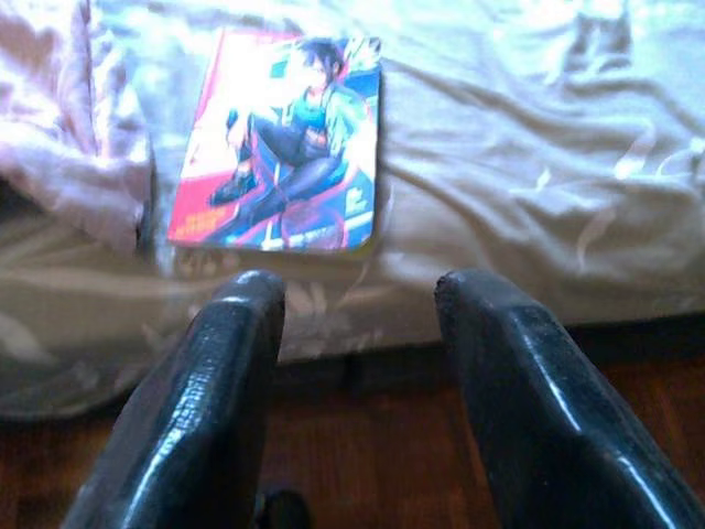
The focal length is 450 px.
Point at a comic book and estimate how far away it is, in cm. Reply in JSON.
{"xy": [278, 173], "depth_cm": 33.6}
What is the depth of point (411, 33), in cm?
42.2
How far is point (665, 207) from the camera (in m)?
0.371
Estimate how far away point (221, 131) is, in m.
0.348
